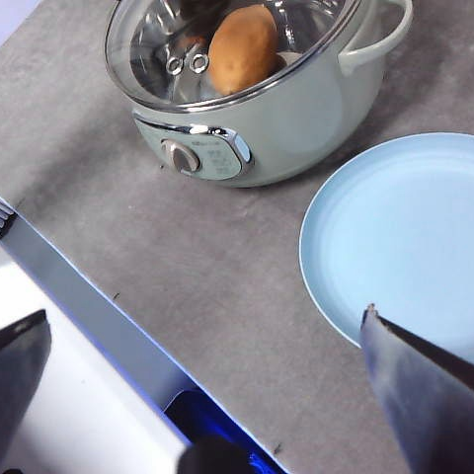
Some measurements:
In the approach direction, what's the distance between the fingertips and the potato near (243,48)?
Still 323 millimetres.
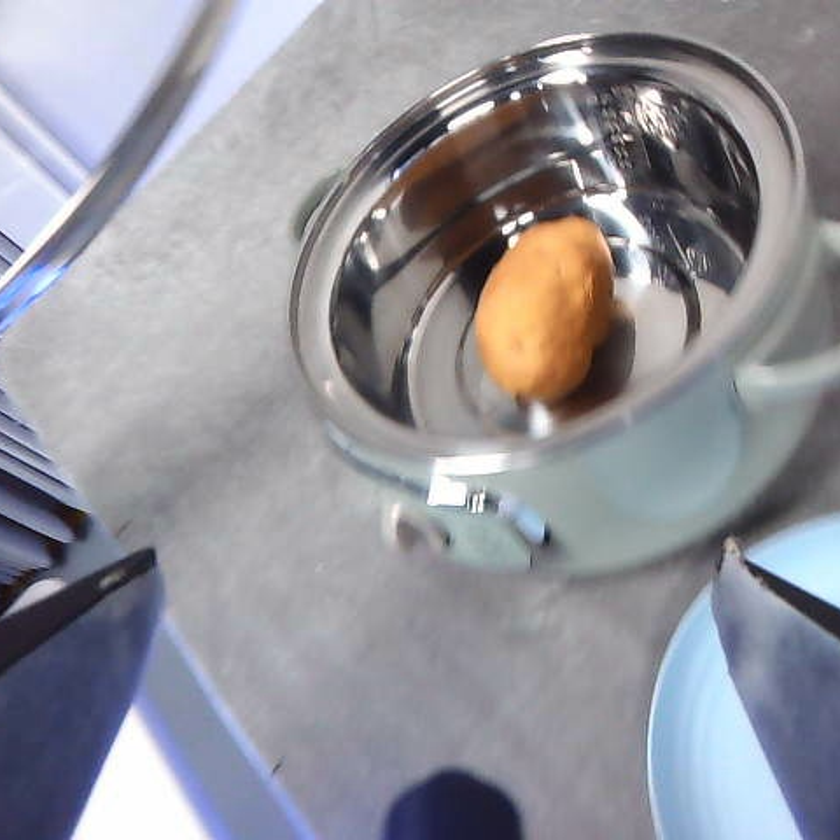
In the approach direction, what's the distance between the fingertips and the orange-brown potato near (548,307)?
Still 244 millimetres.
